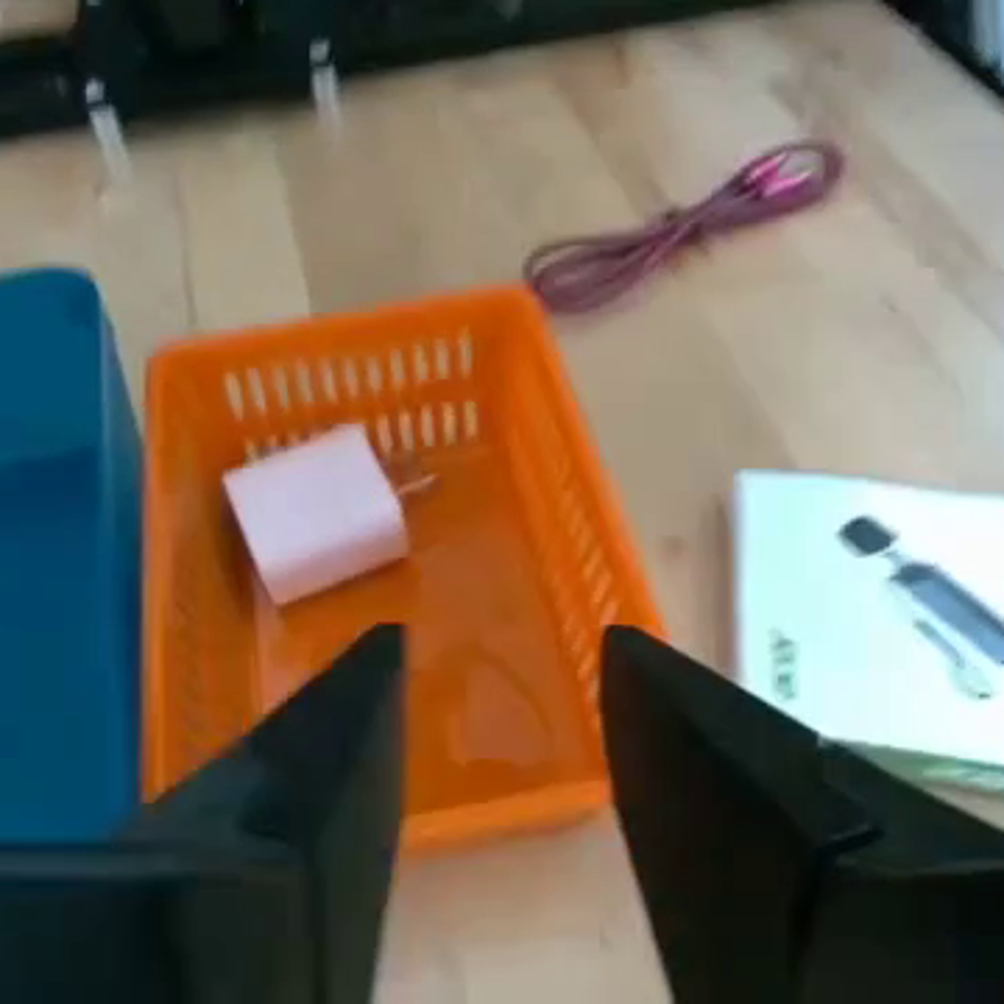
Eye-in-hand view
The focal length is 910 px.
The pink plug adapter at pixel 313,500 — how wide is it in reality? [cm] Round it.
4 centimeters
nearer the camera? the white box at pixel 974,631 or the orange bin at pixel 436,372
The white box
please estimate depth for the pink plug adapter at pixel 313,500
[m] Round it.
0.26 meters
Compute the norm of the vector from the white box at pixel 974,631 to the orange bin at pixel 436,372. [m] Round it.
0.16 meters
